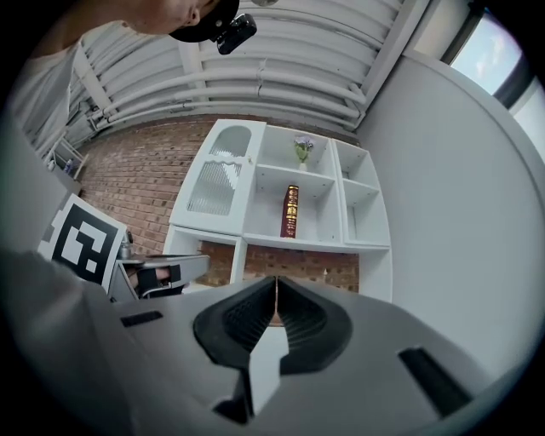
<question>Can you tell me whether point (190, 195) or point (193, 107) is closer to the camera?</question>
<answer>Point (190, 195).</answer>
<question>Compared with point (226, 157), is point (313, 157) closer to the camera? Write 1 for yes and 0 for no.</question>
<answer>0</answer>
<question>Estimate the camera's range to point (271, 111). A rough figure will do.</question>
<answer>~114 centimeters.</answer>
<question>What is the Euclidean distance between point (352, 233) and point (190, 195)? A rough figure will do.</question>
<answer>~90 centimeters.</answer>
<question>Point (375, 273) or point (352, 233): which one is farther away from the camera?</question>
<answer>Point (352, 233).</answer>
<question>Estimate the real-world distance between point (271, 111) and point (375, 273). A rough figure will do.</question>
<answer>~164 centimeters.</answer>
